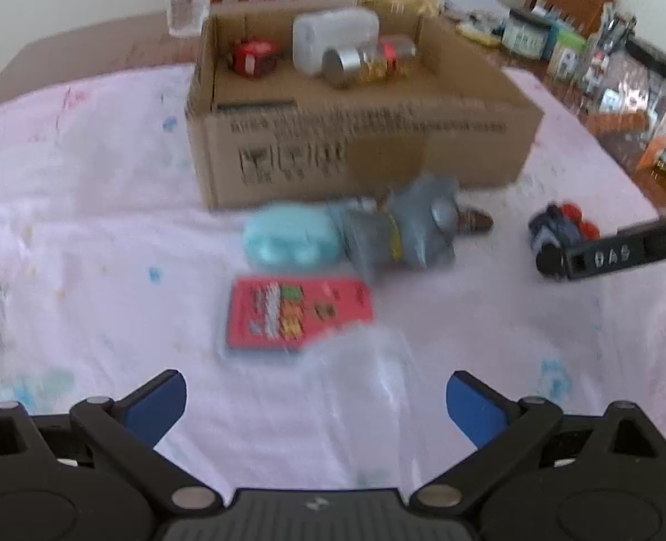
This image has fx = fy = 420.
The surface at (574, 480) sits 5.7 cm from the camera.
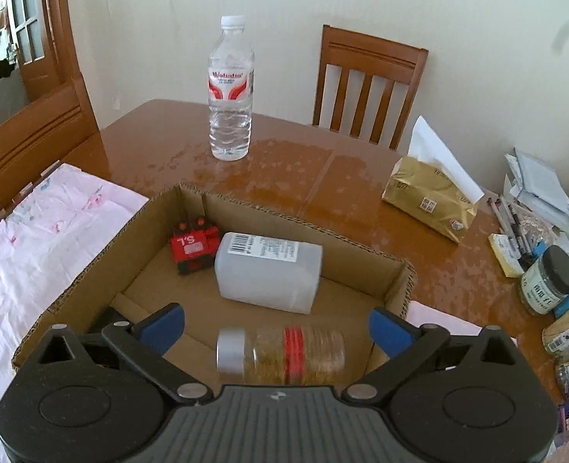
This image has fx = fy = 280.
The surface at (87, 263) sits 28.5 cm from the camera.
